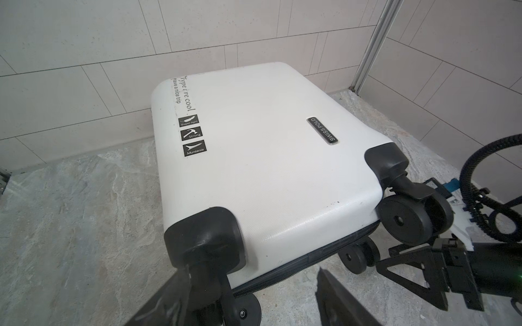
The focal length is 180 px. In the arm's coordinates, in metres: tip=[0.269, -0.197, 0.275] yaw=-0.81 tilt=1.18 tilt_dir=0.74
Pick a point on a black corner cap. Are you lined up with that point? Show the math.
Black corner cap: pixel (205, 237)
Going straight down, the gripper lands at: (248, 297)
Offset right in the picture: about -0.036 m
Offset up in the picture: about 0.040 m
Picture right, in the arm's axes = (cos(yaw), sin(yaw)) = (cos(-0.81), sin(-0.81)) = (0.689, -0.724)
Picture up, in the arm's axes = (-sin(yaw), cos(yaw)) = (0.724, 0.689)
Move = offset right * picture right + offset up * picture up = -0.036 * (0.689, -0.724) + 0.040 * (0.724, 0.689) = (0.004, 0.054) m
New position = tip + move = (0.269, -0.197) + (0.004, 0.054) = (0.273, -0.143) m
Length of the move = sqrt(0.004^2 + 0.054^2) = 0.054 m
Lined up (within 0.02 m)? 0.054 >= 0.02, so no
